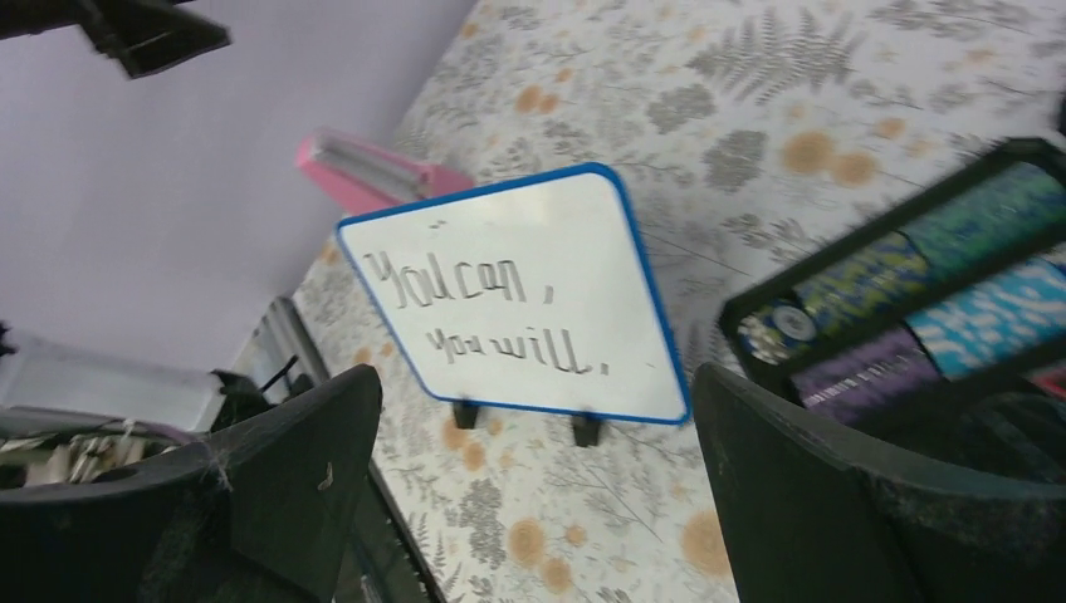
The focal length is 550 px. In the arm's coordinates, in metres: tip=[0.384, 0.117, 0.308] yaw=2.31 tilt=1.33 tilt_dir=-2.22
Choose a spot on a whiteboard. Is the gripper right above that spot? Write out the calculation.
Whiteboard: at (500, 266)
Going straight down, the gripper lands at: (800, 467)
Error right in the image ≈ -0.160 m
Error up in the image ≈ 0.150 m
Image right, in the arm's axes = (cos(yaw), sin(yaw)) = (cos(2.31), sin(2.31)) = (-0.674, 0.739)
Image up, in the arm's axes = (-sin(yaw), cos(yaw)) = (-0.739, -0.674)
Move = error right · image right + error up · image up = -0.160 · (-0.674, 0.739) + 0.150 · (-0.739, -0.674) = (-0.003, -0.219) m
Goal = tip + move = (0.384, 0.117) + (-0.003, -0.219) = (0.381, -0.102) m
Distance to move = √((-0.003)² + (-0.219)²) = 0.219 m
Lined up (within 0.02 m)? 0.219 ≥ 0.02, so no
